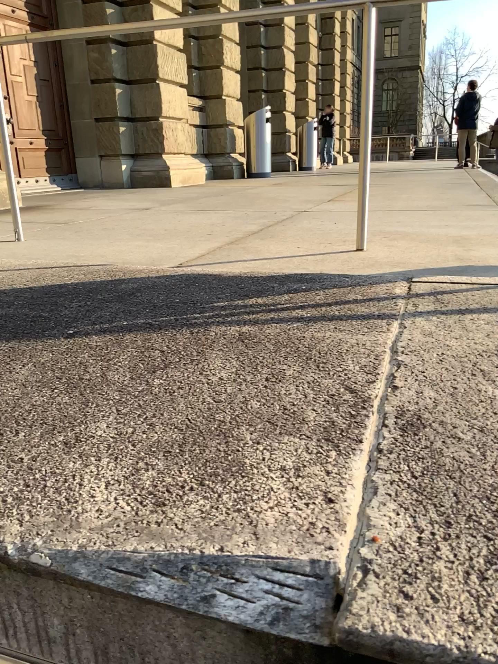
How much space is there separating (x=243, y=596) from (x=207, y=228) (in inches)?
119

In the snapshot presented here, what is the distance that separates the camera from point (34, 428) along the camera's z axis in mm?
819

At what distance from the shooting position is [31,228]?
11.3 ft

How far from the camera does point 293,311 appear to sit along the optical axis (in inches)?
52.8

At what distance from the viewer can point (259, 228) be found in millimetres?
3359

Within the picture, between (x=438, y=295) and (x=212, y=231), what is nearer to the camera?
(x=438, y=295)

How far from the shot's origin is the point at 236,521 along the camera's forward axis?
1.99 ft

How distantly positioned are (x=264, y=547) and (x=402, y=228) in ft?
8.78

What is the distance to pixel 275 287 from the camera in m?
1.61

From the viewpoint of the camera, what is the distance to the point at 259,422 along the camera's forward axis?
805 millimetres

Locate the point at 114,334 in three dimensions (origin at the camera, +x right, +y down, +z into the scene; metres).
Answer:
(-0.29, 0.02, 1.20)

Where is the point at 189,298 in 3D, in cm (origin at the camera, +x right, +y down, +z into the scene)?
(-16, -7, 150)

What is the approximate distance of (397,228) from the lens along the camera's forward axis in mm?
3010

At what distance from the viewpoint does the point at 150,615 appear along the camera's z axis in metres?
0.73

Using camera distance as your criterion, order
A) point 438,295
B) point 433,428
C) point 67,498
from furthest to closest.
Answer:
point 438,295, point 433,428, point 67,498

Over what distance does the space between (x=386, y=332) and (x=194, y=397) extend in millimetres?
475

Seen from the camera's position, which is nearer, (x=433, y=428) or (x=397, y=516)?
(x=397, y=516)

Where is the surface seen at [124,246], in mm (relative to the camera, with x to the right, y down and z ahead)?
(-593, -376, 2646)

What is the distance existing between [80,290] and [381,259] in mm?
1120

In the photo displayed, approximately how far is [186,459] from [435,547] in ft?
1.05

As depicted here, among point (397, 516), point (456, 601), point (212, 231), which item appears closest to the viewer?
point (456, 601)

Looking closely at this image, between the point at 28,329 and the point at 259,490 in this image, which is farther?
the point at 28,329

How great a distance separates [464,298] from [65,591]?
3.78 feet
